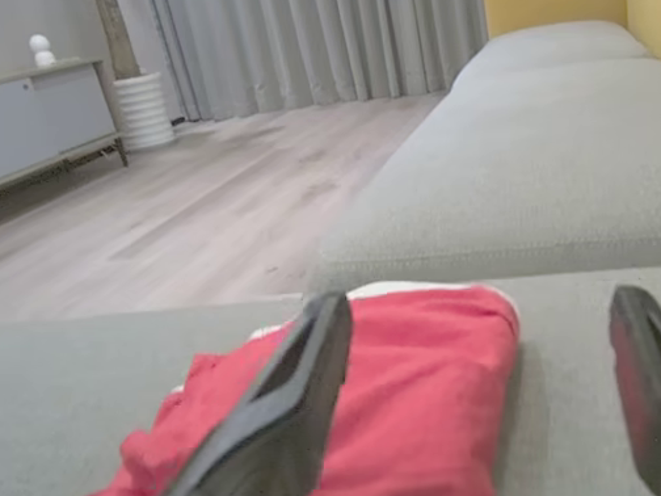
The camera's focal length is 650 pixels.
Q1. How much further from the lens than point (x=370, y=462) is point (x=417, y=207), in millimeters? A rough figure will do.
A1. Point (x=417, y=207) is farther by 479 millimetres.

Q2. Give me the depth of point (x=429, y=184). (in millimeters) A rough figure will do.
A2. That's 765 millimetres.

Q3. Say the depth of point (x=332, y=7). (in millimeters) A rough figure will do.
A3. 3722 millimetres from the camera.

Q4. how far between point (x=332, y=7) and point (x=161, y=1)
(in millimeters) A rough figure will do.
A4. Close to 1010 millimetres.

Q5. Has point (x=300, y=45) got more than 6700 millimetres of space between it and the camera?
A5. no

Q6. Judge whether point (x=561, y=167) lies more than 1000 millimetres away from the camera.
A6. no

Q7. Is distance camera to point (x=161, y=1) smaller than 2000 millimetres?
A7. no

